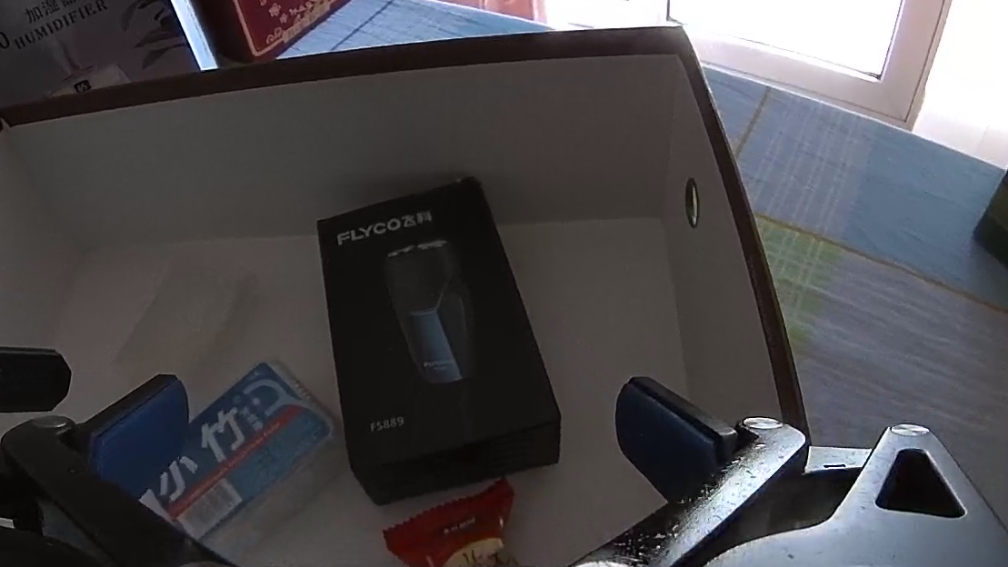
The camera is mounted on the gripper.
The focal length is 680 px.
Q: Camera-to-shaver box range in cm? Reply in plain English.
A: 24.6 cm.
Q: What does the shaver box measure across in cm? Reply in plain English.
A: Just about 7.8 cm.
